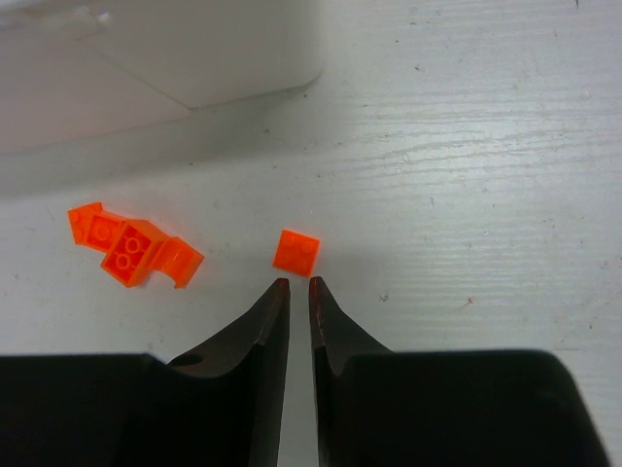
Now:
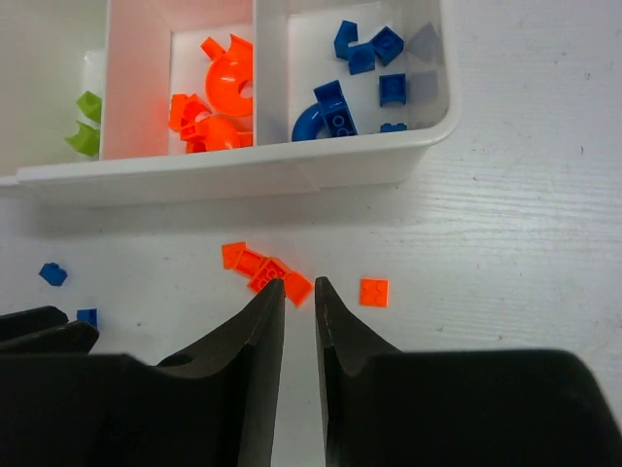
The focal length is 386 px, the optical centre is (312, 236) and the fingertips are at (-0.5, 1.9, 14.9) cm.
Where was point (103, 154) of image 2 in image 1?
out of view
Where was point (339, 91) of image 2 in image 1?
out of view
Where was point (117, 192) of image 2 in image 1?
out of view
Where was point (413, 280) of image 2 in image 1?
[340, 230]
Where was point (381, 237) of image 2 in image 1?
[288, 173]
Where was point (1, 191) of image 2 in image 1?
out of view
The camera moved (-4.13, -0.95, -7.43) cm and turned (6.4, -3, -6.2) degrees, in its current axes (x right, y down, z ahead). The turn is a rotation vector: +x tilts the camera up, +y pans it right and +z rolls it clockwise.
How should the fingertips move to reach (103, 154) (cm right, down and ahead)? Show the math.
In image 1: out of view, so can't triangulate
Depth ≈ 20.1 cm
Right of the camera = (x - centre x) × depth / focal length = (103 - 312) × 20.1 / 386 = -10.9 cm
Down from the camera = (y - centre y) × depth / focal length = (154 - 236) × 20.1 / 386 = -4.3 cm
Offset = (right, down, depth) - fingertips = (-10.9, -4.3, 20.1) - (-0.5, 1.9, 14.9) = (-10.4, -6.2, 5.2) cm
Would closing now pinch that exact spot? no
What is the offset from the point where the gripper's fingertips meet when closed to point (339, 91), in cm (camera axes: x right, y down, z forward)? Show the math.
In image 1: out of view, so can't triangulate
Depth ≈ 22.9 cm
Right of the camera = (x - centre x) × depth / focal length = (339 - 312) × 22.9 / 386 = 1.6 cm
Down from the camera = (y - centre y) × depth / focal length = (91 - 236) × 22.9 / 386 = -8.6 cm
Offset = (right, down, depth) - fingertips = (1.6, -8.6, 22.9) - (-0.5, 1.9, 14.9) = (2.1, -10.5, 8.0) cm
Would closing now pinch that exact spot? no
